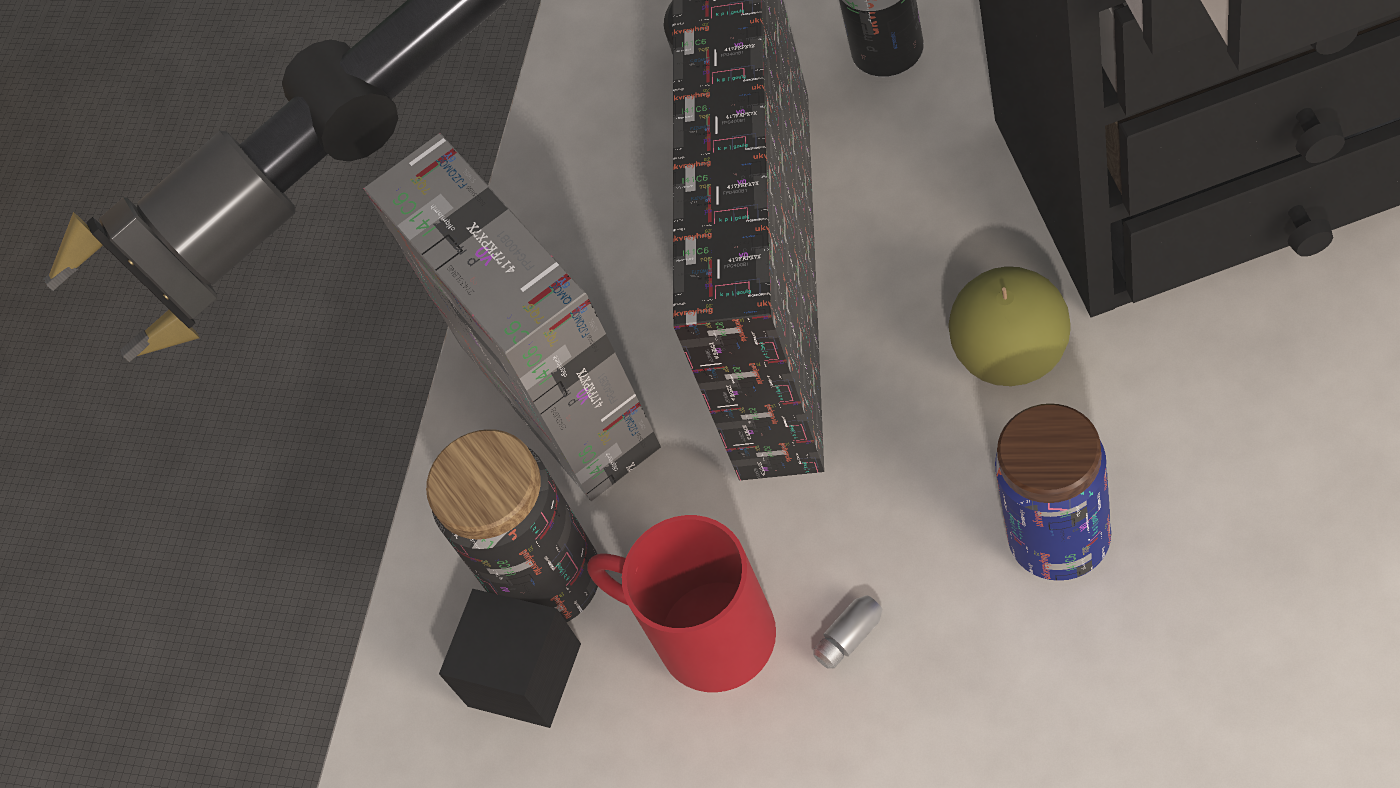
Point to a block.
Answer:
(510, 657)

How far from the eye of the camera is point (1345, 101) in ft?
3.84

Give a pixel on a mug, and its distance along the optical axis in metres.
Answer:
(691, 592), 1.276 metres

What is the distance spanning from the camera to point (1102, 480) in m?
1.15

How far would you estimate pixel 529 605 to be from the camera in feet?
4.05

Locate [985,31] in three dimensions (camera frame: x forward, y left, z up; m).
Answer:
(1.316, -0.188, 0.239)

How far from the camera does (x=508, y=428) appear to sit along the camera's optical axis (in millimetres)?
1369

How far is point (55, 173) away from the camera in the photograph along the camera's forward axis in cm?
241.3

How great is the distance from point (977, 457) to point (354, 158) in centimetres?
46.0

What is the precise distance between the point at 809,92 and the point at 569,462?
0.36 meters

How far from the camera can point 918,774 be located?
3.912 ft

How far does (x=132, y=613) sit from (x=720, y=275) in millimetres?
1157

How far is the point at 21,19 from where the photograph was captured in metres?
2.55

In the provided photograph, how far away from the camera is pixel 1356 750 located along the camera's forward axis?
114.6 centimetres

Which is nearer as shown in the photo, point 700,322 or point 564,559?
point 700,322

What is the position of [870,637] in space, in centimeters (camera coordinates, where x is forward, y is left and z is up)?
(124.1, -10.6, -15.1)

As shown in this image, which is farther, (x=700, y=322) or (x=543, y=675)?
(x=543, y=675)

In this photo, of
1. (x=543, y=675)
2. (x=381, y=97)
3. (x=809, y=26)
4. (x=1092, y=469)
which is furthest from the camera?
(x=809, y=26)

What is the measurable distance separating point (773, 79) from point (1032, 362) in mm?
242
